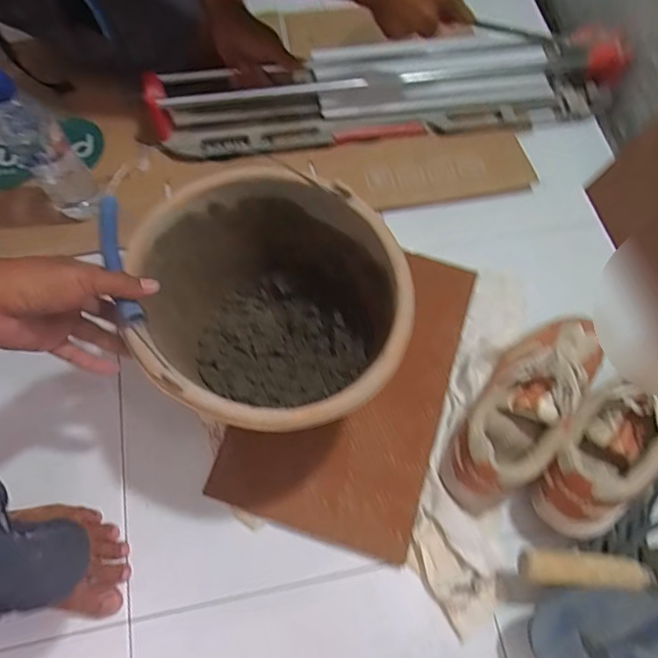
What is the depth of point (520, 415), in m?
0.548
